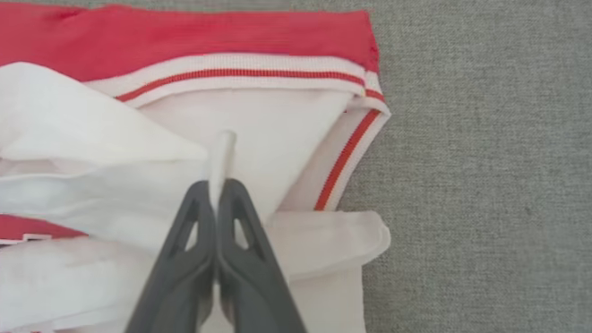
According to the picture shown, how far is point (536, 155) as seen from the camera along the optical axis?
18.2 centimetres

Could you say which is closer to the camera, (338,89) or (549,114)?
(338,89)

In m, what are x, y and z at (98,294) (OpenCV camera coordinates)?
(-0.065, 0.042, 0.136)

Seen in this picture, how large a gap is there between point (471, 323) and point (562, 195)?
6.0 cm

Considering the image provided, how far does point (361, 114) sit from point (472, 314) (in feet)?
0.279

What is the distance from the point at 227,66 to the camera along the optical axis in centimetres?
16.0

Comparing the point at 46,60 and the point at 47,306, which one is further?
the point at 46,60

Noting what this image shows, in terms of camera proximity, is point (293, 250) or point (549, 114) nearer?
point (293, 250)

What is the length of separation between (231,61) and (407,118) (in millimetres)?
73

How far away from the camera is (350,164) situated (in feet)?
0.552

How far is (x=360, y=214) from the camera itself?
0.159 metres

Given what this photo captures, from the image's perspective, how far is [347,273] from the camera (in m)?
0.158

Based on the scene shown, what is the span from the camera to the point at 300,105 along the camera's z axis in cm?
15.9

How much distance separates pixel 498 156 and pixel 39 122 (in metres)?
0.168

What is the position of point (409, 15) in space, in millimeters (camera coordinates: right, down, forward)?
(47, -63, 193)

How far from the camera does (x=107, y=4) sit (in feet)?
0.624

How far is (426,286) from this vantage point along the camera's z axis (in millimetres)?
171
